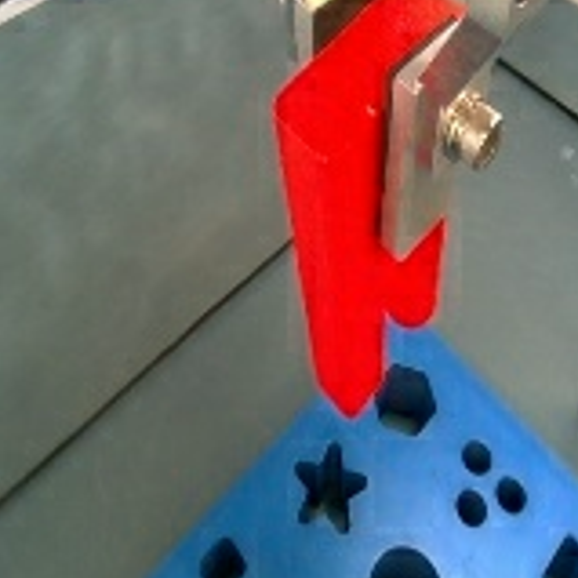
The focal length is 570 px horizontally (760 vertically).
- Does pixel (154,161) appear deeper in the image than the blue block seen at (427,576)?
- Yes.
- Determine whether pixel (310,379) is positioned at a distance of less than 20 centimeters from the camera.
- No.
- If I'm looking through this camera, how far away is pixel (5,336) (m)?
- It's about 0.401 meters away.
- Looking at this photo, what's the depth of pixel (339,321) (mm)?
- The depth is 163 millimeters.
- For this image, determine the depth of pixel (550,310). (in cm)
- 46.6 centimeters or so.
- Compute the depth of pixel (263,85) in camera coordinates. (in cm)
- 48.5 centimeters, roughly.
